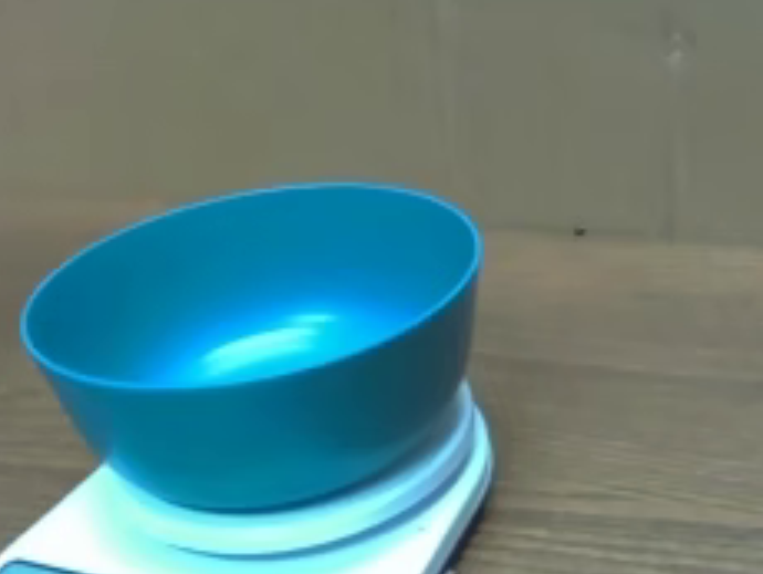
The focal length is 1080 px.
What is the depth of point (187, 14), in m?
0.726
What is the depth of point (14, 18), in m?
0.789
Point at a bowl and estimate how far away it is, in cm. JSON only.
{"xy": [243, 333], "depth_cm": 47.0}
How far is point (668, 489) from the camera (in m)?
0.427
